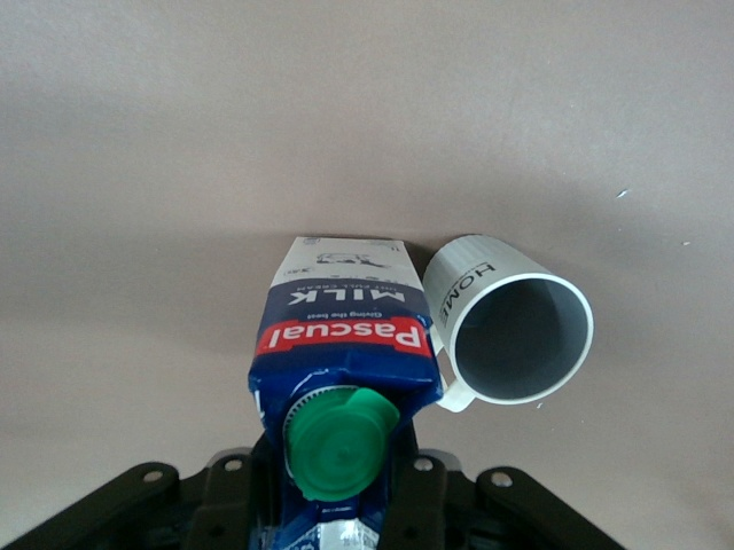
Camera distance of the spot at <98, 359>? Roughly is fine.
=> 33 centimeters
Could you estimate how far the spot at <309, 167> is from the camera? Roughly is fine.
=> 29 centimeters
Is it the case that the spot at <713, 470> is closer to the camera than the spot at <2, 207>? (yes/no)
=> no
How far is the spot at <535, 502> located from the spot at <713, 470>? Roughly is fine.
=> 45 centimeters
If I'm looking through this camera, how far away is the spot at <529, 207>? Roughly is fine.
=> 32 centimeters
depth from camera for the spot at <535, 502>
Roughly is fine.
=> 10 centimeters
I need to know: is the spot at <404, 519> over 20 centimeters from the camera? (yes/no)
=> no
